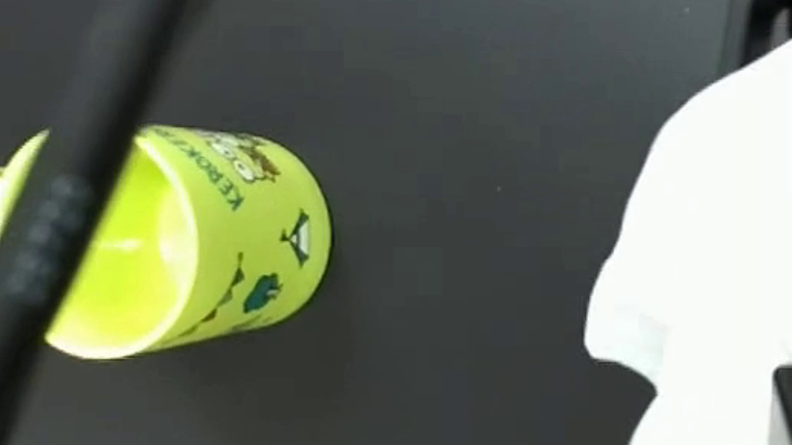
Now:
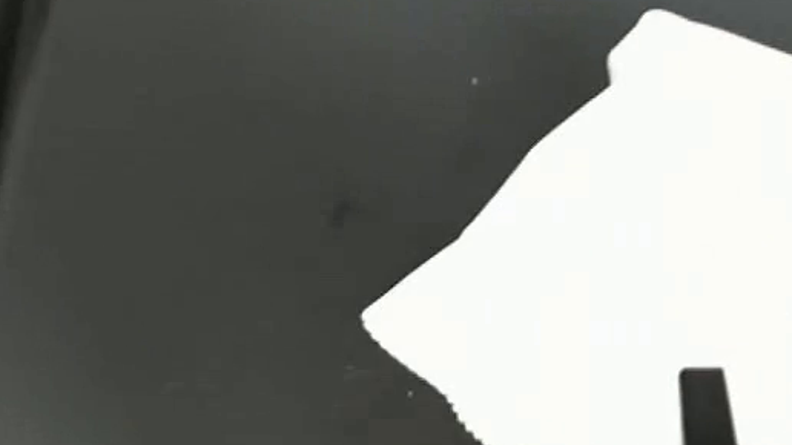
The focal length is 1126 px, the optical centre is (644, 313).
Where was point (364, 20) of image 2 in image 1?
out of view
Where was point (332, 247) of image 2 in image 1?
out of view
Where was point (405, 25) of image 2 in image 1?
out of view
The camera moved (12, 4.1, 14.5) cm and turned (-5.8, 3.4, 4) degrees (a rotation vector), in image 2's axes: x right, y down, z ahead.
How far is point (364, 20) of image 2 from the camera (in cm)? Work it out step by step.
Same point in image 1: out of view, so can't triangulate
Depth by eye ≈ 29.9 cm
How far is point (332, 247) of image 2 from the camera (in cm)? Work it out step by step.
Same point in image 1: out of view, so can't triangulate
Depth by eye ≈ 31.6 cm
